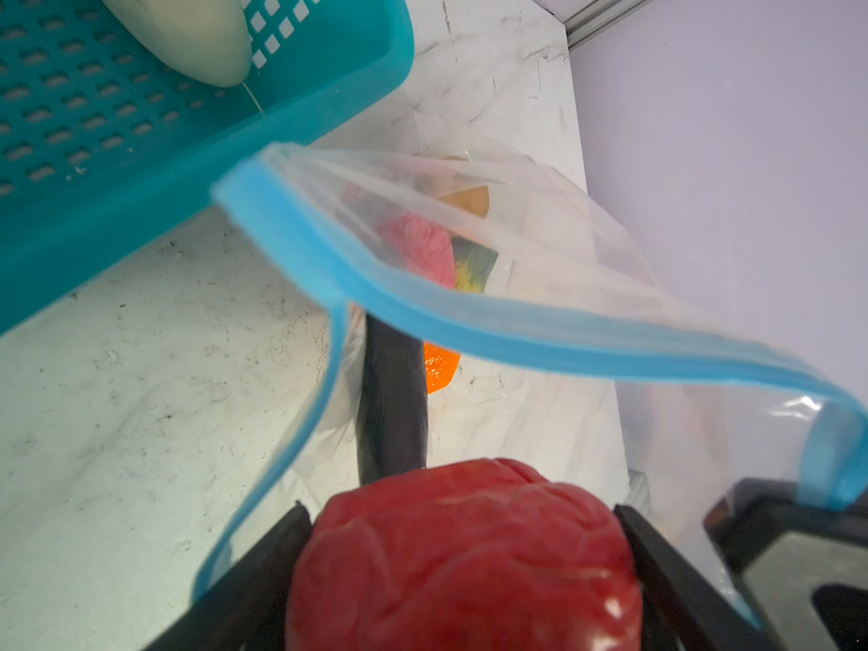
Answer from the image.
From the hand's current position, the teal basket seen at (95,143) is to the left.
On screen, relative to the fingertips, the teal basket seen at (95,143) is higher.
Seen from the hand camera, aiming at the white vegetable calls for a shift up.
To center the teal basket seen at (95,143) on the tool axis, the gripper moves 17.1 centimeters left and 8.1 centimeters up.
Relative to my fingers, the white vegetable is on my left.
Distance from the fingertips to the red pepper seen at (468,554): 2.2 centimeters.
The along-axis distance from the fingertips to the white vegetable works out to 14.9 centimeters.
